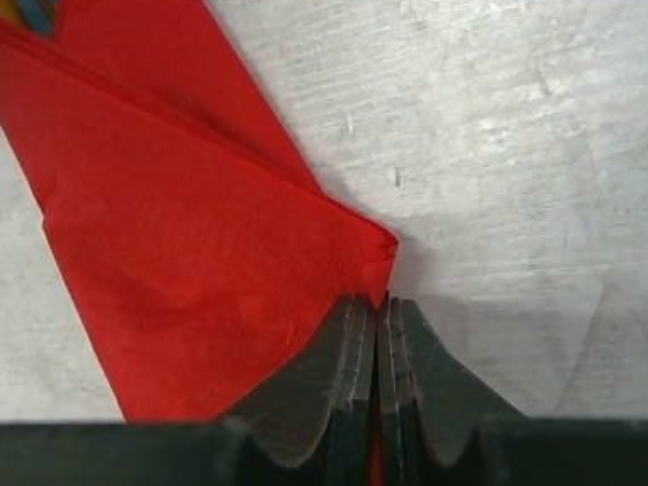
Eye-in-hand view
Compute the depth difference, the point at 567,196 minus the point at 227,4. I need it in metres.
-0.027
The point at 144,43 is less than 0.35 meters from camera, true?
yep
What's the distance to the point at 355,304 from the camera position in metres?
0.137
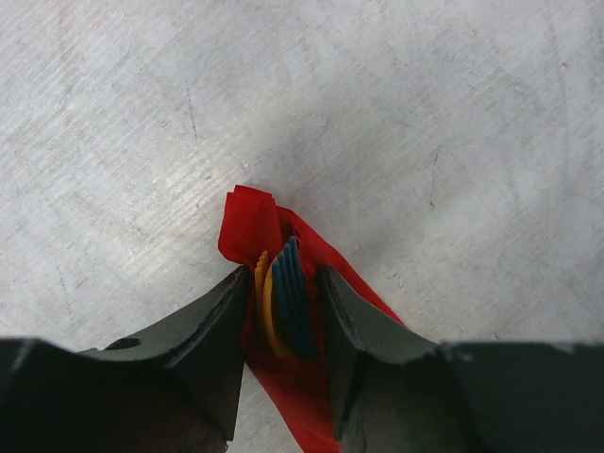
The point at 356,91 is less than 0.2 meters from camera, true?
yep
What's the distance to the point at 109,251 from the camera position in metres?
0.148
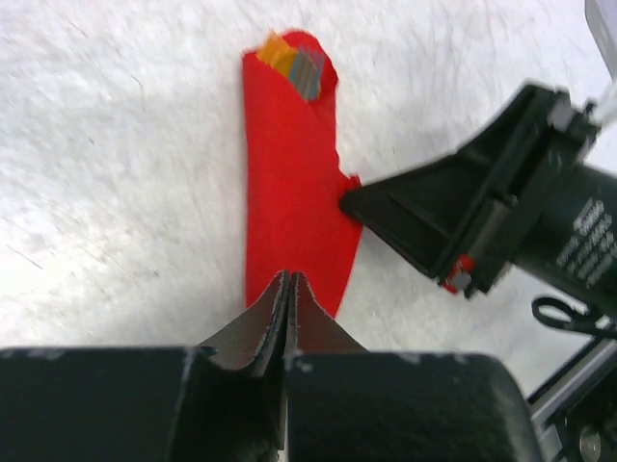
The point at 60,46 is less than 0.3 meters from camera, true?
yep
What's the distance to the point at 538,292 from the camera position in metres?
0.328
